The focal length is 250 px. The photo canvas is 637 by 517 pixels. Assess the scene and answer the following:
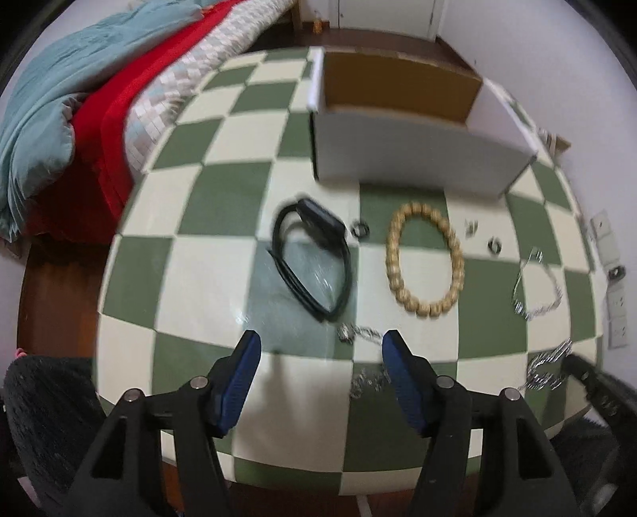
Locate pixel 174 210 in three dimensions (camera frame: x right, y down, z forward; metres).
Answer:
(-0.129, -0.052, 0.184)

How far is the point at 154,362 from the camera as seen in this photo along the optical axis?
14.4cm

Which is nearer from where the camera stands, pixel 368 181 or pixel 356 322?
pixel 356 322

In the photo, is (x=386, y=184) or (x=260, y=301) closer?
(x=260, y=301)

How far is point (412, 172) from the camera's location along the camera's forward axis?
0.555ft

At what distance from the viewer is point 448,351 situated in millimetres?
144

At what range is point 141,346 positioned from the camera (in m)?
0.148

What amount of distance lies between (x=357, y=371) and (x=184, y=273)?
0.143m

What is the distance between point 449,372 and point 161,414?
0.165 metres

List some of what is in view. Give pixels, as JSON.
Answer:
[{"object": "thin chain", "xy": [358, 332]}]

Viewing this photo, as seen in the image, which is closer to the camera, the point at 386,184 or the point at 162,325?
the point at 162,325

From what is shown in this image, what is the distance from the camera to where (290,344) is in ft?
0.490

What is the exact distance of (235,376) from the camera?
3.22 inches

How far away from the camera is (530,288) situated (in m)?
0.154

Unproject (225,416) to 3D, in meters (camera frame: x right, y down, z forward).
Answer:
(-0.031, 0.048, 0.065)

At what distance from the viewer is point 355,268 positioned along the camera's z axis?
0.538 feet

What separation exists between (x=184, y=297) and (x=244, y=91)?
263mm

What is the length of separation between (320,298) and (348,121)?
0.378ft
